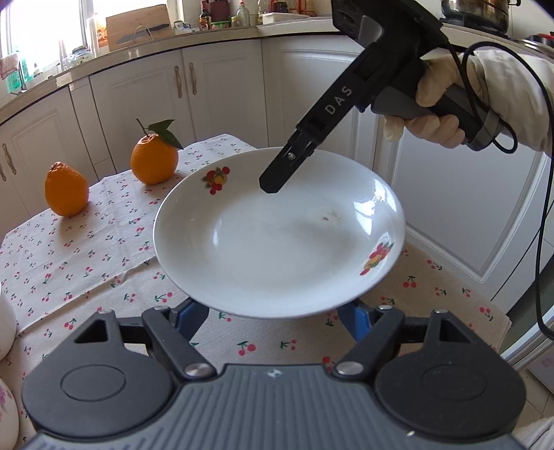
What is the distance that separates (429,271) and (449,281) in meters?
0.03

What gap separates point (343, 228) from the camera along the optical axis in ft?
0.63

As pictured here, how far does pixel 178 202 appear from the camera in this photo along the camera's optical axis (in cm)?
19.3

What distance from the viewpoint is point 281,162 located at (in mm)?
174

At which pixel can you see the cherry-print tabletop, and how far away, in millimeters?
(104, 249), 278 millimeters

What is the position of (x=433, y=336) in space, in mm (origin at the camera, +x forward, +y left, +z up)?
(68, -52, -34)

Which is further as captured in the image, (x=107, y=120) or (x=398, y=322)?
(x=107, y=120)

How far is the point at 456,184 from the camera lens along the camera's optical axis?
1.949 feet

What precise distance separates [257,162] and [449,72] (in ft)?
0.63

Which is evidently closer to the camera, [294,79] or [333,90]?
[333,90]

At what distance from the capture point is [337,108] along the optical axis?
0.14 m

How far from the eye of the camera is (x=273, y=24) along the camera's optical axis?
0.79 metres

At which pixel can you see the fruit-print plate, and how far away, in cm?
(277, 242), 19.0 cm

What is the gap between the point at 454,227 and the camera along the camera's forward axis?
656 mm

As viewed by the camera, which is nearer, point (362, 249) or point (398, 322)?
point (398, 322)

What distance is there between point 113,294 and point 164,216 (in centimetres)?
12.7

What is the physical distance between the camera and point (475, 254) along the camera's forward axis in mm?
619

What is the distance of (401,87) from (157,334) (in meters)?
0.22

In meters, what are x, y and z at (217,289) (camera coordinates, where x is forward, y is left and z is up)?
(0.149, 0.033, -0.034)
